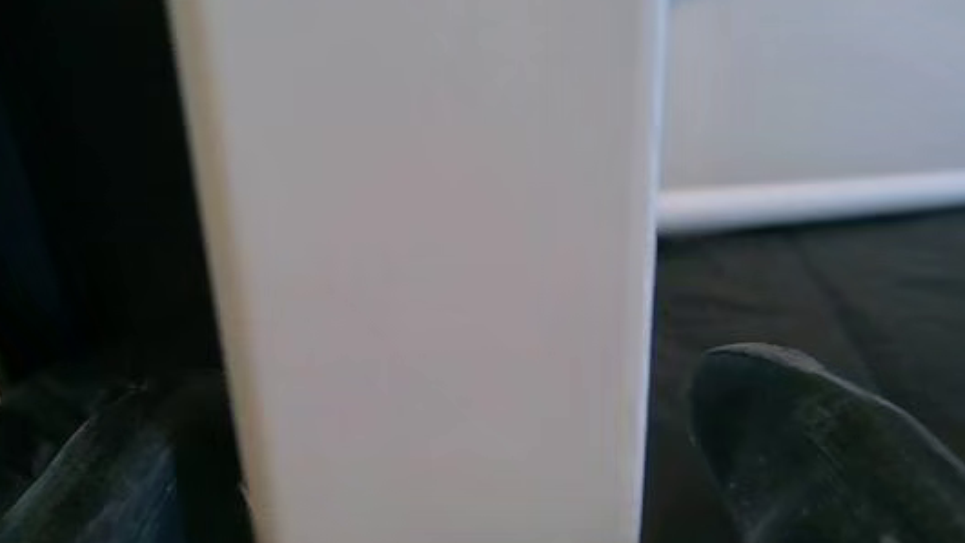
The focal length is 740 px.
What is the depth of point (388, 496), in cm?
7.0
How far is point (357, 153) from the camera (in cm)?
6.2
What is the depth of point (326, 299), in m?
0.065
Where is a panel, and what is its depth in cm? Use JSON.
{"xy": [428, 259], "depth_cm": 6.5}
